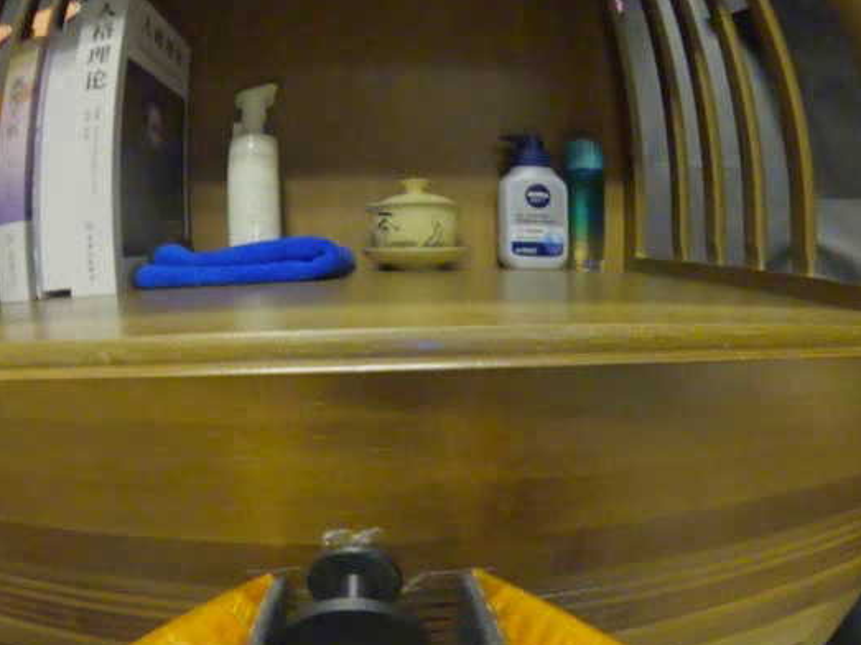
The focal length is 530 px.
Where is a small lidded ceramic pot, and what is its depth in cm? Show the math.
Position in the image: (414, 221)
Endpoints: (371, 225), (459, 222)
Size in the image = √((459 - 371)² + (225 - 222)²) = 88 px
True size ≈ 6.9 cm
Distance = focal length × true size / size in the image = 530 × 6.9 / 88 = 41.6 cm
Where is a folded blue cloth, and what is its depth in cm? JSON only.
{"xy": [242, 262], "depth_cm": 33.6}
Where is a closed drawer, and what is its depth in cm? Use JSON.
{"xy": [134, 497], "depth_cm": 13.8}
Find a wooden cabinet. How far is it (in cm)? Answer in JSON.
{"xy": [366, 466], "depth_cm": 13.6}
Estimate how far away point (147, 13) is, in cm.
29.0
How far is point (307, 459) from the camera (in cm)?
13.7
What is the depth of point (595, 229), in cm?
45.6
